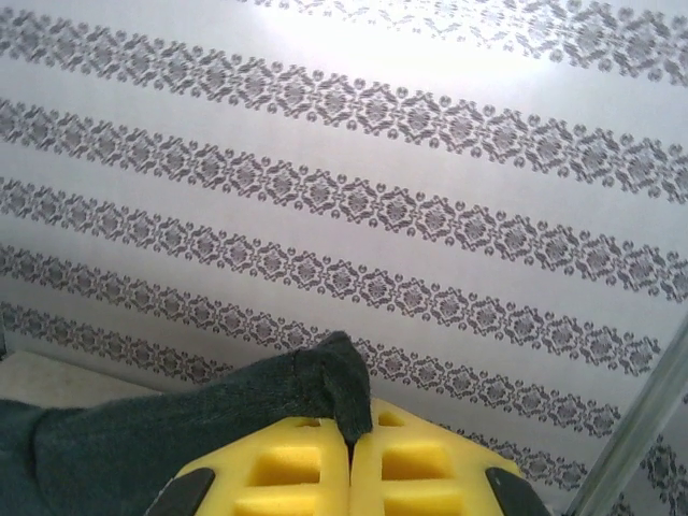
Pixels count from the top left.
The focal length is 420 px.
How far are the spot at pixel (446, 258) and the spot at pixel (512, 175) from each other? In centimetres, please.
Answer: 15.1 cm
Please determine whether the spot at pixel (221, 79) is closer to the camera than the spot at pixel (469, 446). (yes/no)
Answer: no
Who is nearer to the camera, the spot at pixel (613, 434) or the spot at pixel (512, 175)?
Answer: the spot at pixel (512, 175)
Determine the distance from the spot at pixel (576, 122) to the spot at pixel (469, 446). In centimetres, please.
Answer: 59.1 cm
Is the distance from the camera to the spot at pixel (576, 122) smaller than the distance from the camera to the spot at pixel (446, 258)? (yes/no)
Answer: yes
